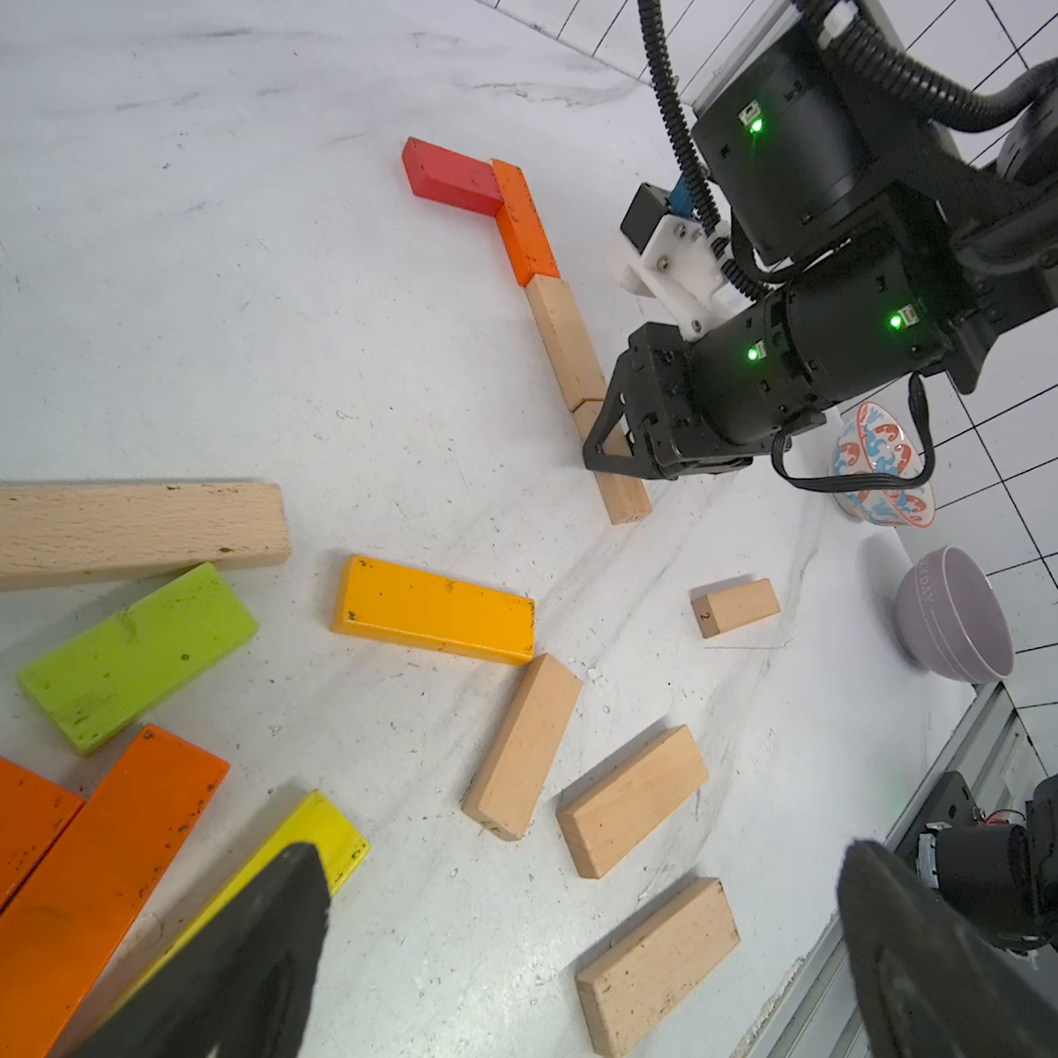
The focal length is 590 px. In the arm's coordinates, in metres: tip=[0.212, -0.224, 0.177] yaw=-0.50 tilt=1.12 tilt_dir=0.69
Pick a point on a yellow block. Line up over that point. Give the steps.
Yellow block: at (406, 607)
Where the gripper would land: (286, 883)
Gap right in the image ≈ 0.024 m
Gap up in the image ≈ 0.096 m
Image right, in the arm's axes = (cos(yaw), sin(yaw)) = (cos(-0.50), sin(-0.50)) = (0.878, -0.479)
Image up, in the arm's axes = (-sin(yaw), cos(yaw)) = (0.479, 0.878)
Move = gap right × image right + gap up × image up = 0.024 × (0.878, -0.479) + 0.096 × (0.479, 0.878) = (0.067, 0.073) m
Goal = tip + move = (0.212, -0.224) + (0.067, 0.073) = (0.279, -0.151) m
Distance to move = √(0.067² + 0.073²) = 0.099 m
Lined up before the move (within 0.02 m)? 0.099 ≥ 0.02, so no
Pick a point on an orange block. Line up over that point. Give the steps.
Orange block: at (6, 1004)
Where the gripper would land: (286, 883)
Gap right in the image ≈ -0.065 m
Gap up in the image ≈ -0.025 m
Image right, in the arm's axes = (cos(yaw), sin(yaw)) = (cos(-0.50), sin(-0.50)) = (0.878, -0.479)
Image up, in the arm's axes = (-sin(yaw), cos(yaw)) = (0.479, 0.878)
Move = gap right × image right + gap up × image up = -0.065 × (0.878, -0.479) + (-0.025) × (0.479, 0.878) = (-0.069, 0.009) m
Goal = tip + move = (0.212, -0.224) + (-0.069, 0.009) = (0.143, -0.215) m
Distance to move = √((-0.069)² + 0.009²) = 0.070 m
Lined up before the move (within 0.02 m)? 0.070 ≥ 0.02, so no
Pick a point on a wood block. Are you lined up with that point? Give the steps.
Wood block: at (54, 534)
Where the gripper would land: (286, 883)
Gap right in the image ≈ -0.096 m
Gap up in the image ≈ 0.091 m
Image right, in the arm's axes = (cos(yaw), sin(yaw)) = (cos(-0.50), sin(-0.50)) = (0.878, -0.479)
Image up, in the arm's axes = (-sin(yaw), cos(yaw)) = (0.479, 0.878)
Move = gap right × image right + gap up × image up = -0.096 × (0.878, -0.479) + 0.091 × (0.479, 0.878) = (-0.041, 0.126) m
Goal = tip + move = (0.212, -0.224) + (-0.041, 0.126) = (0.171, -0.098) m
Distance to move = √((-0.041)² + 0.126²) = 0.133 m
Lined up (within 0.02 m)? 0.133 ≥ 0.02, so no
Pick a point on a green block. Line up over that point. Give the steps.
Green block: at (130, 659)
Where the gripper would land: (286, 883)
Gap right in the image ≈ -0.065 m
Gap up in the image ≈ 0.058 m
Image right, in the arm's axes = (cos(yaw), sin(yaw)) = (cos(-0.50), sin(-0.50)) = (0.878, -0.479)
Image up, in the arm's axes = (-sin(yaw), cos(yaw)) = (0.479, 0.878)
Move = gap right × image right + gap up × image up = -0.065 × (0.878, -0.479) + 0.058 × (0.479, 0.878) = (-0.029, 0.082) m
Goal = tip + move = (0.212, -0.224) + (-0.029, 0.082) = (0.183, -0.142) m
Distance to move = √((-0.029)² + 0.082²) = 0.087 m
Lined up before the move (within 0.02 m)? 0.087 ≥ 0.02, so no
